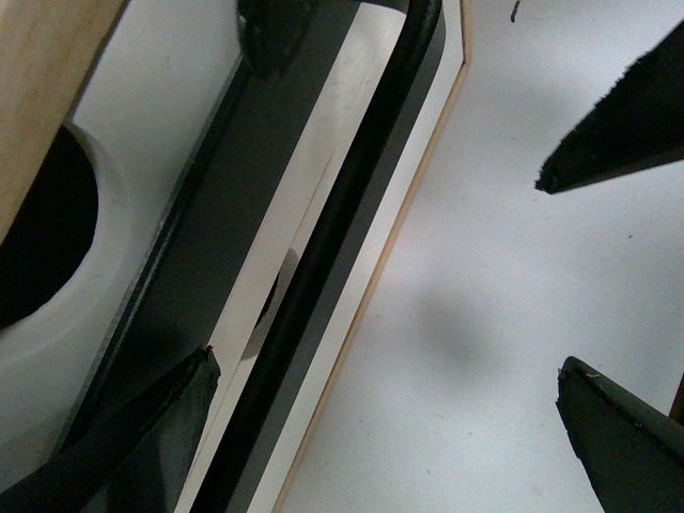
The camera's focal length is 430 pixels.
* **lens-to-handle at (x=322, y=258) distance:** 9.0 cm.
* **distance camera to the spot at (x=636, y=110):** 8.4 cm.
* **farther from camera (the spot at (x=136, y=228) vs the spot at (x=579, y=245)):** The spot at (x=579, y=245).
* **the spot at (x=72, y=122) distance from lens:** 6.3 cm.
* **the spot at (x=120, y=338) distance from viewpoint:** 8.0 cm.
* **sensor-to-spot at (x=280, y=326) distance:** 9.1 cm.
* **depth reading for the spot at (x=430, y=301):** 24.8 cm.
